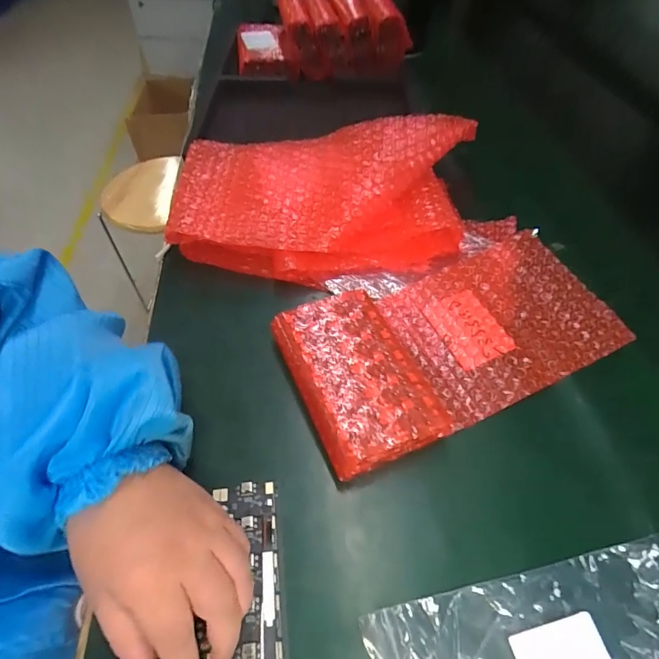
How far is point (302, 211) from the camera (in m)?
0.384
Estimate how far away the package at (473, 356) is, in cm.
34.7
